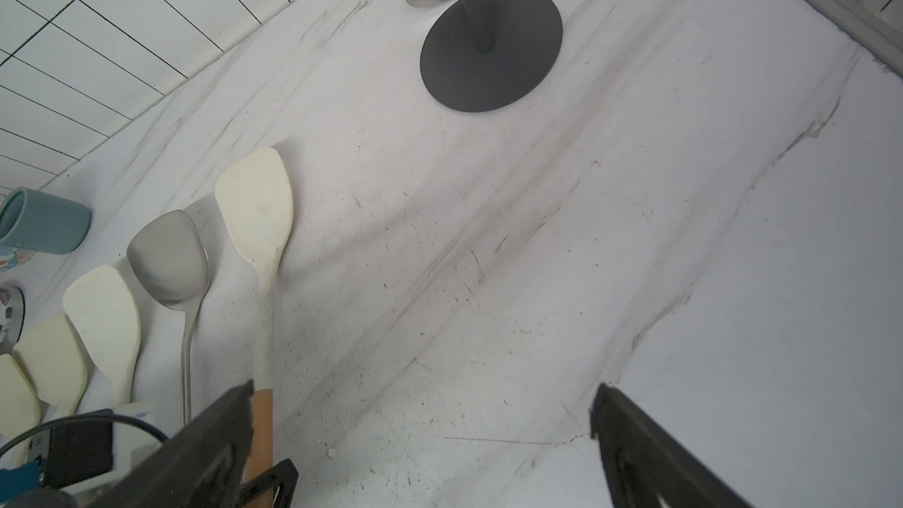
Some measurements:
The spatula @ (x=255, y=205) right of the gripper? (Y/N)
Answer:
N
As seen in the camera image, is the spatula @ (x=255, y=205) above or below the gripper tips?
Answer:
In the camera image, the spatula @ (x=255, y=205) is above the gripper tips.
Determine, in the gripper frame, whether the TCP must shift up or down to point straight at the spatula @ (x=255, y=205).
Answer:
For pointing at the spatula @ (x=255, y=205), the required vertical shift in the end effector's frame is down.
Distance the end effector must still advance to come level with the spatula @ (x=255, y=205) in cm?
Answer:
Measured along the approach axis, the fingertips are short of the spatula @ (x=255, y=205) by 27.6 centimeters.
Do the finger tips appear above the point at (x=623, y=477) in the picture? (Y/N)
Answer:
Y.
